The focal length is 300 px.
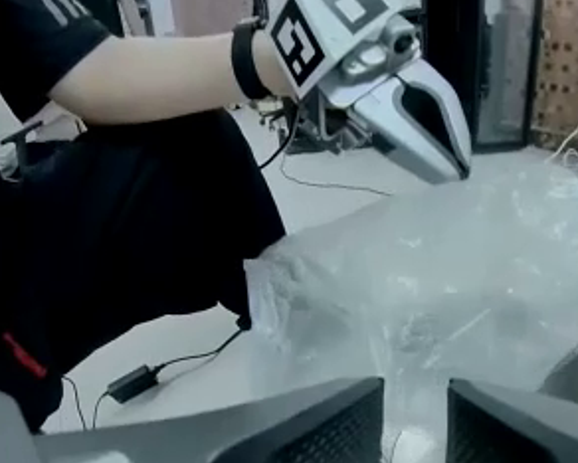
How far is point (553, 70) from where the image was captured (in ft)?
3.512

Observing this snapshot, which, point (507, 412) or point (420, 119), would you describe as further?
point (420, 119)

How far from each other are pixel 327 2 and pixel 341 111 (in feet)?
0.263

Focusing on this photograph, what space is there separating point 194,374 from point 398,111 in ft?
2.418

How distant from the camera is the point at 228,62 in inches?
11.39

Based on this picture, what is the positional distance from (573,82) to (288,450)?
192.8 cm

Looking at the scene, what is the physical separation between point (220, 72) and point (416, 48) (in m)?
0.191

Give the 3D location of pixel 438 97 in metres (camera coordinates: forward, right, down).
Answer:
(0.213, 0.115, -0.114)

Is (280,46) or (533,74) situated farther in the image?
(533,74)

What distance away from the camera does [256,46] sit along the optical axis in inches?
10.63

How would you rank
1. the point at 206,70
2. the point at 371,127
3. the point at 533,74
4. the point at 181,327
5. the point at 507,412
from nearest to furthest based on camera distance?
the point at 507,412
the point at 371,127
the point at 206,70
the point at 181,327
the point at 533,74

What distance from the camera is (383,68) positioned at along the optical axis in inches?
8.25

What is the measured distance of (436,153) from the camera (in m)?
0.201

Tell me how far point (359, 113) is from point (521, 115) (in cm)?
173.1

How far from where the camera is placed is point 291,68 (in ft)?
0.731

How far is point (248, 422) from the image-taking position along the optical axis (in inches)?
3.17

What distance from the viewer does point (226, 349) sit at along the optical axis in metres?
0.757

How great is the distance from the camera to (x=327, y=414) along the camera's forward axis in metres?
0.086

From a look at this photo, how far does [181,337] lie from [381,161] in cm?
125.0

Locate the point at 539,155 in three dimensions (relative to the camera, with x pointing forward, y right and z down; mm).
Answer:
(1219, 1336, -454)

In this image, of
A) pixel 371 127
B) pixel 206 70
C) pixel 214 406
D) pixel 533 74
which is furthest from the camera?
pixel 533 74

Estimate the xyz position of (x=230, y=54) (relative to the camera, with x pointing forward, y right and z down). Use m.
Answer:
(0.286, -0.067, -0.169)

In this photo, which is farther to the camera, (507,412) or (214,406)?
(214,406)
